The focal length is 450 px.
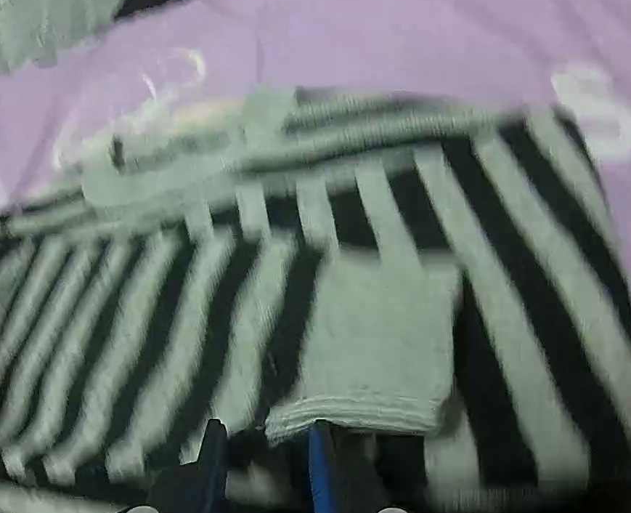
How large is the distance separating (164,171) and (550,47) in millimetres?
253

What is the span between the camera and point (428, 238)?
168mm

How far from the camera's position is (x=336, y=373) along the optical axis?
13.6cm

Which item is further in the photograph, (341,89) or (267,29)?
(267,29)

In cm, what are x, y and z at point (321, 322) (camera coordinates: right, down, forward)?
(0.2, 2.2, 15.2)

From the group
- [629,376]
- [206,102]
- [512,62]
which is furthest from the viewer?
[206,102]

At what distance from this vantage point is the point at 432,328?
0.458ft

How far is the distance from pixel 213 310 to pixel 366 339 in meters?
0.061

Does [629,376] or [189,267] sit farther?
[189,267]

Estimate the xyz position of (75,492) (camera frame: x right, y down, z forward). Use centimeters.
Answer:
(-8.9, 8.7, 13.3)

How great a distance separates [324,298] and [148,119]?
0.252 metres

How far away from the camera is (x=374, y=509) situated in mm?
77

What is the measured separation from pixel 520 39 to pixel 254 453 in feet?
0.891

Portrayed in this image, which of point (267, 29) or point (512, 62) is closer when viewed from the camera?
point (512, 62)

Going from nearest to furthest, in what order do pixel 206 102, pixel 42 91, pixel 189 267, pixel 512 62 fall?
1. pixel 189 267
2. pixel 512 62
3. pixel 206 102
4. pixel 42 91

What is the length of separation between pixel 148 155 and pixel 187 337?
0.175 m

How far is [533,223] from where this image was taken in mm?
157

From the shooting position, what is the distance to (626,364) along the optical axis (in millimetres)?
110

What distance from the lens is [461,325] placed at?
14.1 cm

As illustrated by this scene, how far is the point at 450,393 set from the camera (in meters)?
0.125

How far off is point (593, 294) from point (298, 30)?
0.281m

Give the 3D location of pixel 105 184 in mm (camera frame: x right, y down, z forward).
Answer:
(-141, -53, 280)

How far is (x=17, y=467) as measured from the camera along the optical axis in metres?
0.145
